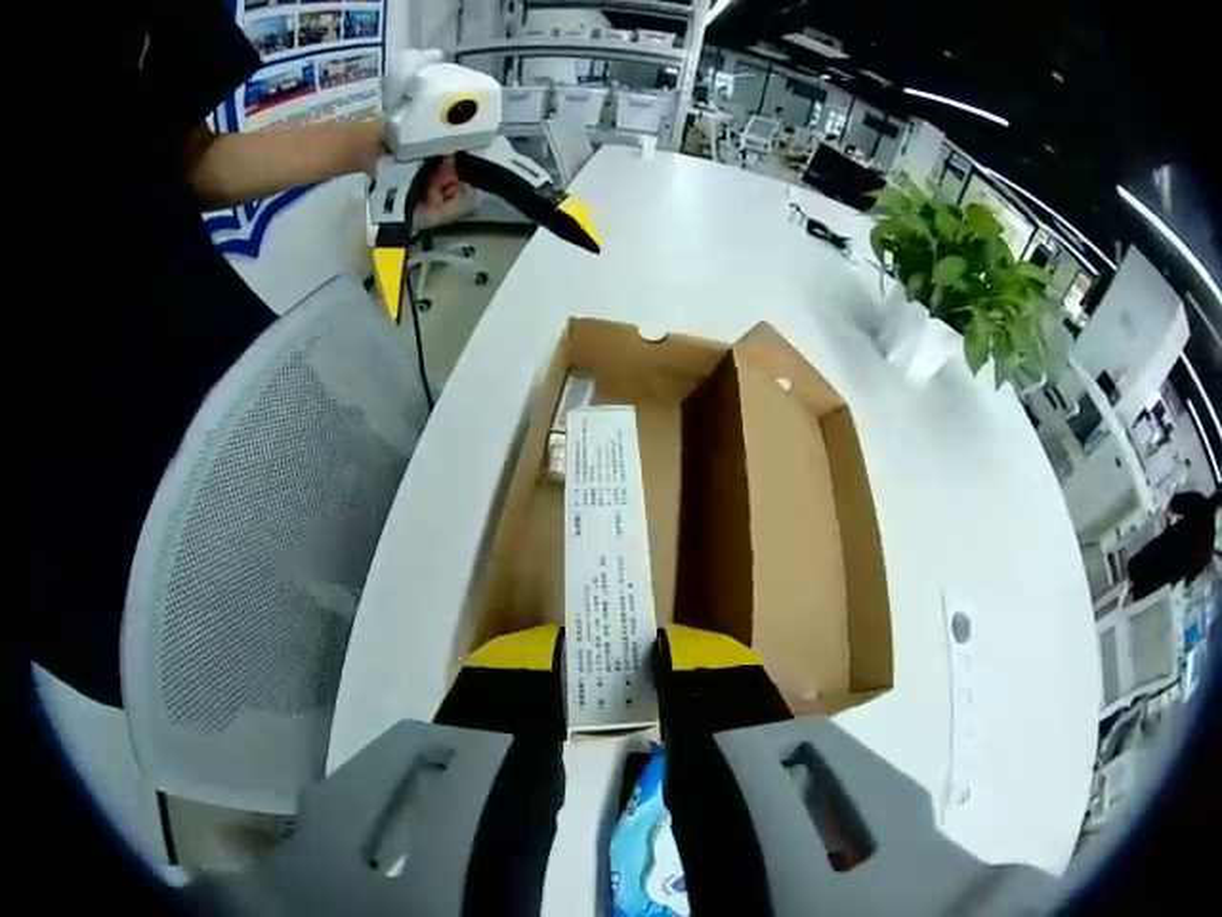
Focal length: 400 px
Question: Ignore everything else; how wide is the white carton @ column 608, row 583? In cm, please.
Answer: 2.7 cm.

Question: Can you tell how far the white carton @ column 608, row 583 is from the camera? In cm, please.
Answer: 12.1 cm.

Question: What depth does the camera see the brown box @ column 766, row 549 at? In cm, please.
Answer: 24.6 cm.

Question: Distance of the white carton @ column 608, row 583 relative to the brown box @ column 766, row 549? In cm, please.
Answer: 16.3 cm.

